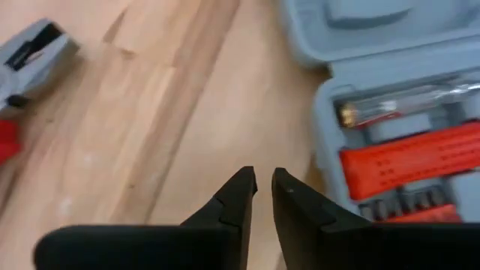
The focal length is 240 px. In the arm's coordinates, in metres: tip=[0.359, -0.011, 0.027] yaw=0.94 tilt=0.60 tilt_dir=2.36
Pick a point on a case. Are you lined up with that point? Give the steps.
Case: at (406, 142)
Spot straight below the gripper: (255, 182)
Gap right in the picture ~ 0.072 m
Gap up in the picture ~ 0.018 m
Picture right, in the arm's axes = (cos(yaw), sin(yaw)) = (cos(0.94), sin(0.94)) = (0.590, 0.808)
Picture up, in the arm's axes = (-sin(yaw), cos(yaw)) = (-0.808, 0.590)
Move = gap right * picture right + gap up * picture up = 0.072 * (0.590, 0.808) + 0.018 * (-0.808, 0.590) = (0.028, 0.069) m
Target = tip + move = (0.359, -0.011) + (0.028, 0.069) = (0.387, 0.058) m
Distance to move = sqrt(0.028**2 + 0.069**2) = 0.074 m
Lined up (within 0.02 m)? 0.074 >= 0.02, so no
